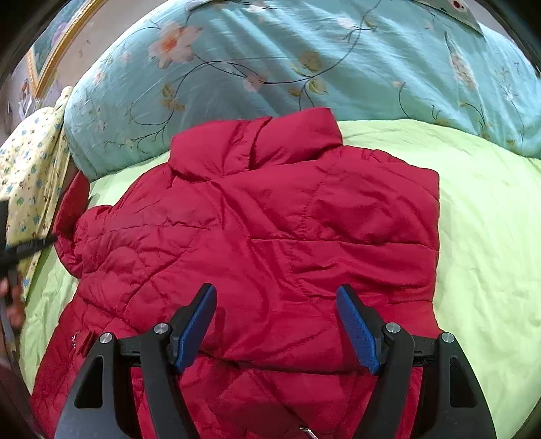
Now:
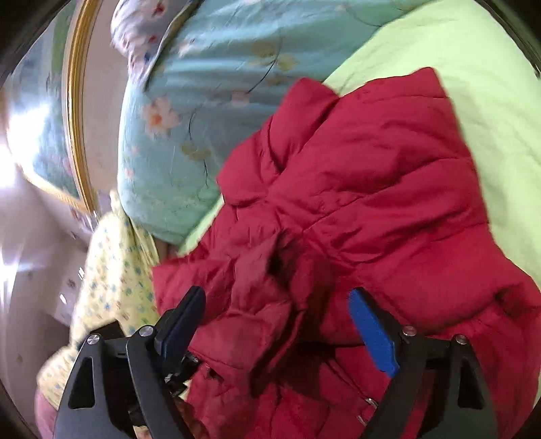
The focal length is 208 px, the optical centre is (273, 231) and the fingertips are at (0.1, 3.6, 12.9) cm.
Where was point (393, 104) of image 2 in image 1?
[407, 184]
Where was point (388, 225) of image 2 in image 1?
[358, 274]
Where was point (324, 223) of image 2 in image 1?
[291, 245]
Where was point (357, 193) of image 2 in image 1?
[340, 235]
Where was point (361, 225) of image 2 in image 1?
[334, 265]
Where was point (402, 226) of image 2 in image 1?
[370, 280]
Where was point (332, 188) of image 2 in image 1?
[320, 219]
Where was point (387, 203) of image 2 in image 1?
[364, 257]
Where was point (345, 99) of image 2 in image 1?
[347, 149]
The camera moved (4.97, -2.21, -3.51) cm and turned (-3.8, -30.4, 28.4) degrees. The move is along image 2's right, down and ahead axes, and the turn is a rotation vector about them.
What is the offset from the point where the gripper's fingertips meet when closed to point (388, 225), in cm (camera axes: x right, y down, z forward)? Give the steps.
Match in image 1: (358, 274)
Lens distortion: noticeable, but triangulation still works here
Corrected for the turn = (358, 274) rotated by (3.8, 30.4, -28.4) degrees = (554, 172)
Disparity in x = 554 - 388 = 166 px
Pixels from centre = 554 - 273 = 281 px
Depth = (focal length · move right - pixels from centre · move ahead) / disparity = (208 · 4.97 - 281 · (-3.51)) / 166 = (1033.76 - (-986.31)) / 166 = 2020.07 / 166 = 12.2 cm
Right of the camera ≈ 7.6 cm
Down from the camera ≈ -0.4 cm
Offset = (right, down, depth) - fingertips = (7.6, -0.4, 12.2) - (0.1, 3.6, 12.9) = (7.5, -4.0, -0.7) cm
Between the fingers? no
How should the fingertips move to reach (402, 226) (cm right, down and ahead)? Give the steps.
Match in image 1: (370, 280)
Lens distortion: noticeable, but triangulation still works here
Corrected for the turn = (370, 280) rotated by (3.8, 30.4, -28.4) degrees = (587, 169)
Disparity in x = 587 - 402 = 185 px
Pixels from centre = 587 - 273 = 314 px
Depth = (focal length · move right - pixels from centre · move ahead) / disparity = (208 · 4.97 - 314 · (-3.51)) / 185 = (1033.76 - (-1102.14)) / 185 = 2135.9 / 185 = 11.5 cm
Right of the camera ≈ 8.3 cm
Down from the camera ≈ -0.3 cm
Offset = (right, down, depth) - fingertips = (8.3, -0.3, 11.5) - (0.1, 3.6, 12.9) = (8.2, -3.9, -1.4) cm
Between the fingers? no
